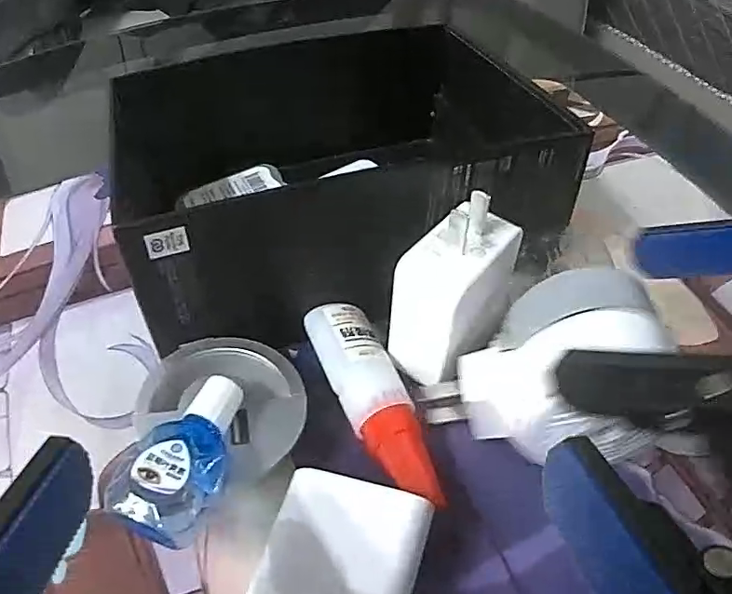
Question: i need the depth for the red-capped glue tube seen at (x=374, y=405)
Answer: 18.1 centimetres.

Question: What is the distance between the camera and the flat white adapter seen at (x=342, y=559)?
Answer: 13.8 centimetres.

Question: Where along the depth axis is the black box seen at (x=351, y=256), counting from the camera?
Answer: 19.9 centimetres.

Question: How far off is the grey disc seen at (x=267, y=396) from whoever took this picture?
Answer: 18.4 centimetres.

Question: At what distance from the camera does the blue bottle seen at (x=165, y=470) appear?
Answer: 14.3 centimetres.

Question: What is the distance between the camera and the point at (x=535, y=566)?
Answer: 16.1 centimetres.

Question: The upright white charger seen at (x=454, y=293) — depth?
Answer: 16.8 centimetres.

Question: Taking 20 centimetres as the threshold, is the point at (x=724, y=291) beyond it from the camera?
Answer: Yes.

